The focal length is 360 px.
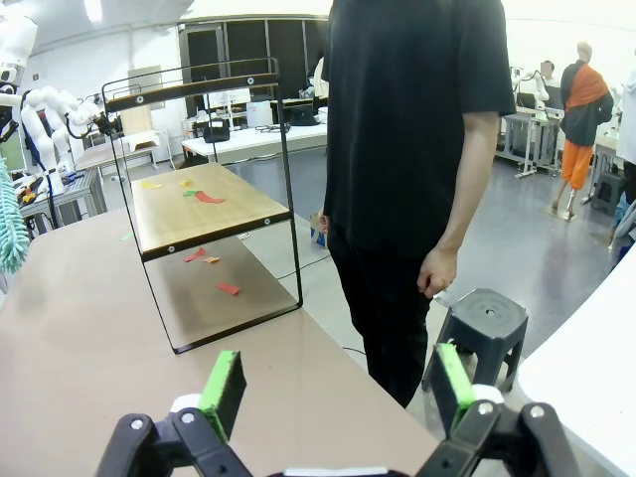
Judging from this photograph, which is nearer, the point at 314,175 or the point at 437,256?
the point at 437,256

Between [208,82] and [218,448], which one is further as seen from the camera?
[208,82]

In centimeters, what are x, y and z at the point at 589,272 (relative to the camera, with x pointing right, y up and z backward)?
(187.4, -16.9, -196.2)

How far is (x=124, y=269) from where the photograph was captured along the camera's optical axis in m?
0.699

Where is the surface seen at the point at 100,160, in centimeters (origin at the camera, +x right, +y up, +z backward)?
(-139.3, 56.2, -194.5)

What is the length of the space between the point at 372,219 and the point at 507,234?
231.4cm

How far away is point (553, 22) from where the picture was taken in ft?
12.863

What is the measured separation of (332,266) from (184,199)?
1.743 metres

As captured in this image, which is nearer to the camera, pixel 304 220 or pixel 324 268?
pixel 324 268

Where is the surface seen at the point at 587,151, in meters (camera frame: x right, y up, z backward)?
(2.283, 0.821, -2.338)

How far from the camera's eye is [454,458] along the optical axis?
74mm

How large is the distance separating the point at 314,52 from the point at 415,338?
7.231 m

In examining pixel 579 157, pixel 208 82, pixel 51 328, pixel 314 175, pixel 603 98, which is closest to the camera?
pixel 208 82

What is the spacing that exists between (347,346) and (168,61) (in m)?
5.989

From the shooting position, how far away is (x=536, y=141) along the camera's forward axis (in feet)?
12.874

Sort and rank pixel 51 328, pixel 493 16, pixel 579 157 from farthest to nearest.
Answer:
pixel 579 157 > pixel 51 328 > pixel 493 16

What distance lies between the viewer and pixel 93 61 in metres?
4.507

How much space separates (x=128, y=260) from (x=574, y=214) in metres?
3.572

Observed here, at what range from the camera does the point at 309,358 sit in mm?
457

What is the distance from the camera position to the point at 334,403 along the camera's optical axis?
15.21 inches

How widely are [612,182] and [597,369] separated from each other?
3388 mm

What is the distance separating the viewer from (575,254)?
2.181 meters

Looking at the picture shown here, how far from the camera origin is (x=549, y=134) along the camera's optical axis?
3.911 metres
